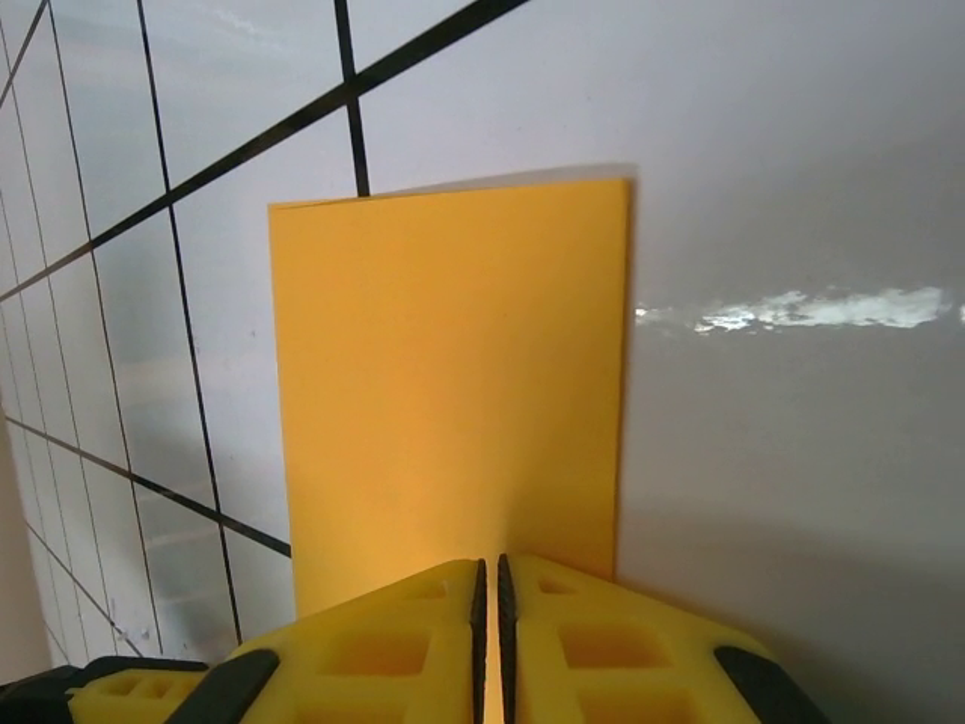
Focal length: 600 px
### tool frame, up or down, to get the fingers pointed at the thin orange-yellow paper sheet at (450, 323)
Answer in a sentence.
In the gripper's frame, pointing straight at the thin orange-yellow paper sheet at (450, 323) requires the gripper to move up.

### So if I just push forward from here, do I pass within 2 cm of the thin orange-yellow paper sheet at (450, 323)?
no

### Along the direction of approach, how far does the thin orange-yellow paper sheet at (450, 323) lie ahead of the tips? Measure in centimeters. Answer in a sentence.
To be level with the thin orange-yellow paper sheet at (450, 323), the gripper must still advance 2.3 cm.

